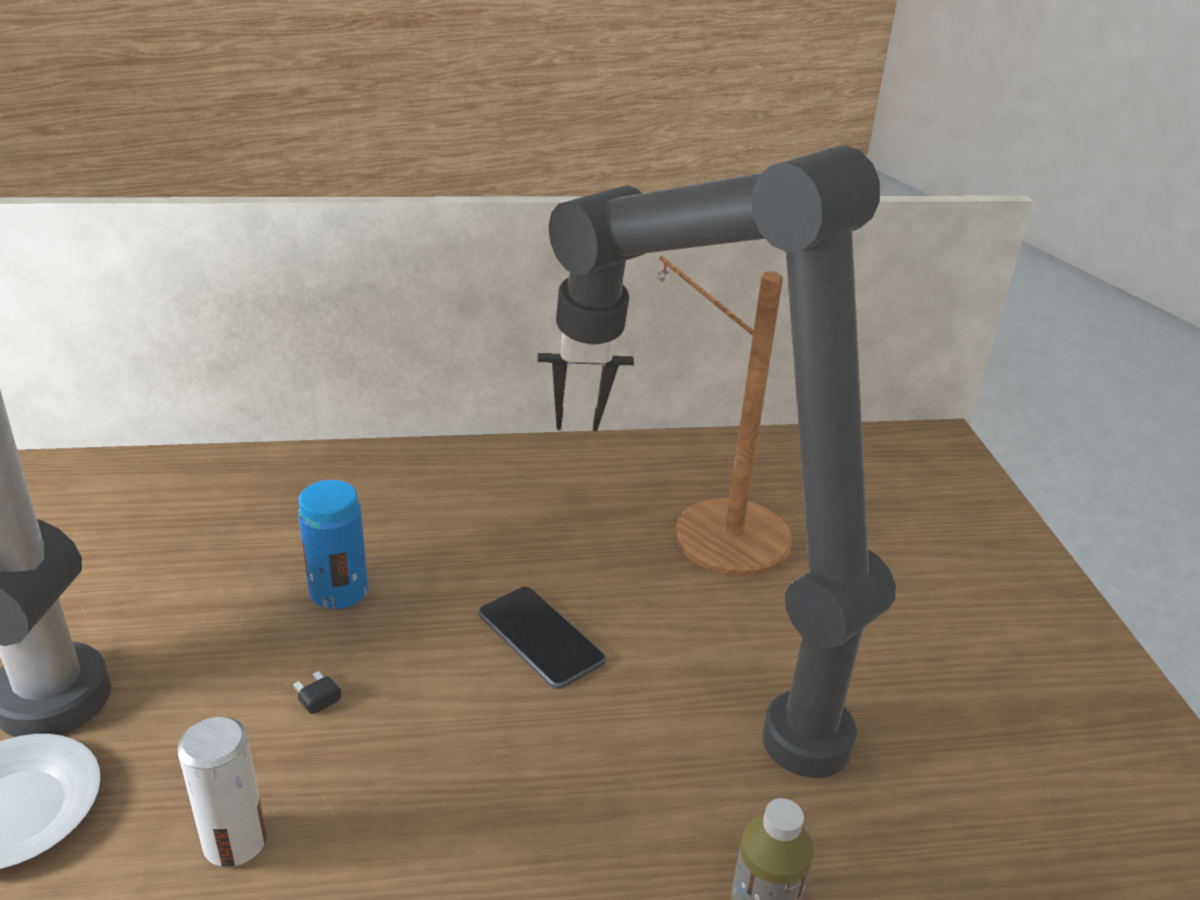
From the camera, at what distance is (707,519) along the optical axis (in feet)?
4.35

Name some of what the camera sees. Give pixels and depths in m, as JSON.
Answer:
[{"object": "plug", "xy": [318, 693], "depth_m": 1.048}, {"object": "can", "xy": [223, 790], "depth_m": 0.851}]

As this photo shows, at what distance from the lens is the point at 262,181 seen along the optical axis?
372.2 centimetres

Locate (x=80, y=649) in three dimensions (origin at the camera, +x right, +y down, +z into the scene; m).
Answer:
(-0.518, 0.199, 1.062)

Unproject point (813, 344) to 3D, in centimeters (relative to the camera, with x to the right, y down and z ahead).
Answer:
(16.7, -8.3, 83.4)

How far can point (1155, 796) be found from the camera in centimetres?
101.8

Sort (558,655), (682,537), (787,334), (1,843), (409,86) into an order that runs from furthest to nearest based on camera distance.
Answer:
(409,86)
(787,334)
(682,537)
(558,655)
(1,843)

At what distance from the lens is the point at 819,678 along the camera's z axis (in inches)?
38.09

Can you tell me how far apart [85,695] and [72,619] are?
0.524 ft

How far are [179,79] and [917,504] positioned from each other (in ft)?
9.77

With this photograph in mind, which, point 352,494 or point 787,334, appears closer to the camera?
point 352,494

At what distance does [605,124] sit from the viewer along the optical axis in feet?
13.92

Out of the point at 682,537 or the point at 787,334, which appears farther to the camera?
the point at 787,334

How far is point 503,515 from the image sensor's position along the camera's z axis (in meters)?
1.33

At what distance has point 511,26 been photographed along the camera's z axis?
3855 millimetres

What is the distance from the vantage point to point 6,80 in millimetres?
3208

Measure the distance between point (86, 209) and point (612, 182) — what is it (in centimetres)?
332.6

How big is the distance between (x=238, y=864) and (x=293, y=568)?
0.40m
